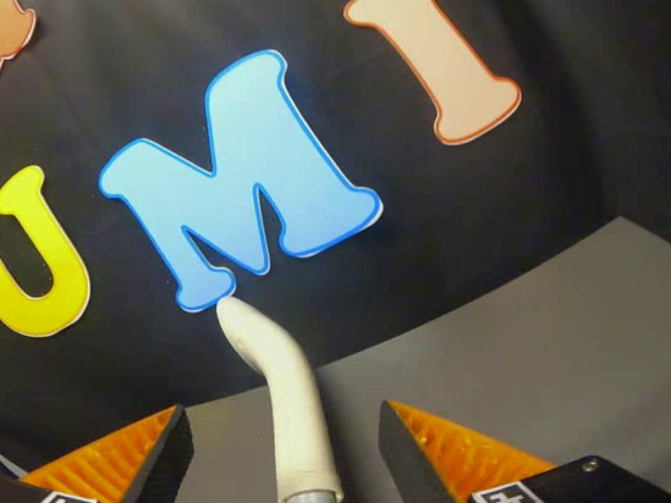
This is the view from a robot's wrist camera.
Prompt: Distance between pixel (358, 125) and the grey tabletop near (583, 359) please
Answer in cm.
Response: 44.3

Prompt: Give an estimate of the distance between pixel (29, 37) and pixel (78, 380). Answer in cm.
Response: 75.0

Prompt: Is the camera closer to the grey tabletop near (583, 359) than to pixel (11, 354)?
Response: Yes.

Prompt: How far is pixel (480, 264) to pixel (26, 308), in cm?
Response: 79.0

Prompt: Depth comparison between pixel (601, 292) and pixel (358, 125): which is farther?
Response: pixel (358, 125)

Prompt: For the log: distance between pixel (601, 292) and pixel (11, 354), in cm?
Response: 90.9

Prompt: Which of pixel (29, 37) and pixel (78, 380) is at the greater distance from the camera?
Response: pixel (78, 380)

